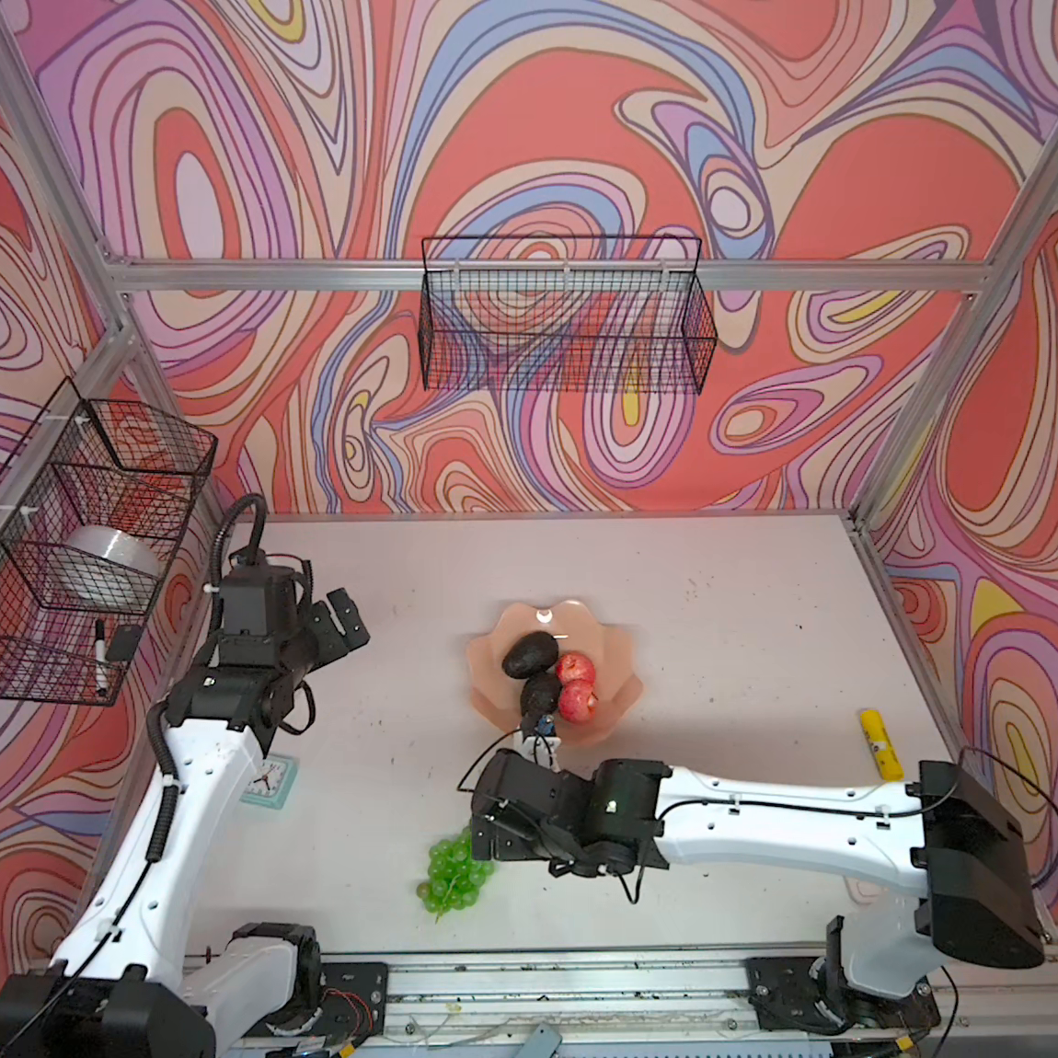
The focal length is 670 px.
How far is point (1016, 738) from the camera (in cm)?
90.6
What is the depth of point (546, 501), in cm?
126.1
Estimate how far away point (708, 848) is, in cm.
50.5
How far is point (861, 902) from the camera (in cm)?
81.2
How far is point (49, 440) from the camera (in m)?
0.779
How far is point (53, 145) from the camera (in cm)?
79.1
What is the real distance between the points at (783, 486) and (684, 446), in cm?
22.3
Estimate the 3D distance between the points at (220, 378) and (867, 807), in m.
1.029
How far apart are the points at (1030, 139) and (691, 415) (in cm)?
52.3
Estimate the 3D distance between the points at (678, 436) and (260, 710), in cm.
86.4
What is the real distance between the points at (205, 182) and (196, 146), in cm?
4.1
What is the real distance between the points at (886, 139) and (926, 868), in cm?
84.9
